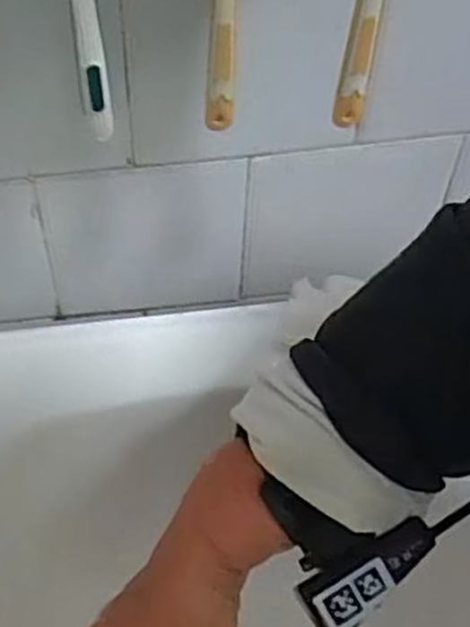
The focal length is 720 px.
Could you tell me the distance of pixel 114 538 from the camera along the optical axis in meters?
0.49

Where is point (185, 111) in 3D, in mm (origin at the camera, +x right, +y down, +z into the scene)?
(-34, -132, 467)

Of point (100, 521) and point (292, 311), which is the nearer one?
point (100, 521)

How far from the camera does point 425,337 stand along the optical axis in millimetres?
335

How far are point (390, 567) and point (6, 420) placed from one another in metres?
0.28

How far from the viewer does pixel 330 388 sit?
1.110 feet

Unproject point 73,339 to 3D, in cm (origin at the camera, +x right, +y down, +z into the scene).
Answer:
(-12.0, 1.9, 51.7)

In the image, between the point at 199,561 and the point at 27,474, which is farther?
the point at 27,474

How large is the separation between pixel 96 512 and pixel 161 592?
0.15 m

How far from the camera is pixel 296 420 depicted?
0.33m

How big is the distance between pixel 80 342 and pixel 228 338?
10.8 centimetres

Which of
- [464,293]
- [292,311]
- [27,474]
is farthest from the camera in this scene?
[292,311]

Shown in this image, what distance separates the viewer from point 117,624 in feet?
1.17

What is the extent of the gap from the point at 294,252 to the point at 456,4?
0.22m

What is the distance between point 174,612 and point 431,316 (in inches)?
7.25

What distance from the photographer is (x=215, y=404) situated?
49.5 centimetres

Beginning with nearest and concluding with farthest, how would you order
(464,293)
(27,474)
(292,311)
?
(464,293), (27,474), (292,311)

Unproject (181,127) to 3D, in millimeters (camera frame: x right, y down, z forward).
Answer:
(-37, -123, 476)

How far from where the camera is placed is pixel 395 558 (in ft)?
1.17

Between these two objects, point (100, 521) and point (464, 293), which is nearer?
point (464, 293)

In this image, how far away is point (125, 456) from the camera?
0.49 metres

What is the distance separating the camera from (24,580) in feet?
1.55

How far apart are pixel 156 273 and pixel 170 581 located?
0.30 meters
